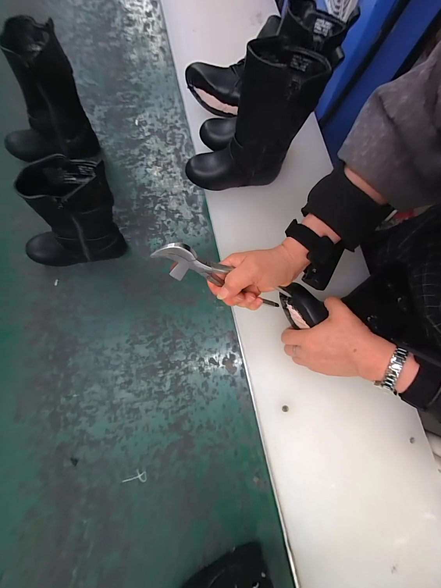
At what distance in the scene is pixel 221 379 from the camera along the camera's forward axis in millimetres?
427

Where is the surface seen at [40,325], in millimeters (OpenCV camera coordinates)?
(-319, 56, 437)

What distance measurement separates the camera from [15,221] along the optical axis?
1.516 ft

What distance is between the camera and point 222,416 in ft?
1.374

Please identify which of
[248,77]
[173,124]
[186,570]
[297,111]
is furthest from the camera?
[173,124]

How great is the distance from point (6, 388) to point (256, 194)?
541 mm

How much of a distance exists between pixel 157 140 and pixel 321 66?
345 millimetres

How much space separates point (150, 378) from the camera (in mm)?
424

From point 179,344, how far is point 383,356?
300mm

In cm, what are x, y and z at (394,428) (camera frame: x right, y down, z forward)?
(26.6, 20.6, 37.9)

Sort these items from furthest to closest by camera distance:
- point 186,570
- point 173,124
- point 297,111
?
point 173,124 → point 186,570 → point 297,111

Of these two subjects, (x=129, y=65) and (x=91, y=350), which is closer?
(x=91, y=350)

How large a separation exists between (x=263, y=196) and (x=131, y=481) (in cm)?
52.4

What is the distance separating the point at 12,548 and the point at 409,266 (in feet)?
2.475

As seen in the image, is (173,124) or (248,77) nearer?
(248,77)

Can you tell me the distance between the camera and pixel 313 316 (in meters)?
0.342

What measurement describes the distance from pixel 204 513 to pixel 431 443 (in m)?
0.382

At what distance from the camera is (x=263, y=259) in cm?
30.2

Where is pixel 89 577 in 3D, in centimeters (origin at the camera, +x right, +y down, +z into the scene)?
(-19.4, 41.8, 36.4)

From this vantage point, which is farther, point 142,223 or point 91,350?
point 142,223

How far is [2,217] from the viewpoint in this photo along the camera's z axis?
46.5 cm

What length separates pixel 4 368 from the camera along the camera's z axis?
0.416 m

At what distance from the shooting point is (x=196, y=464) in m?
0.410
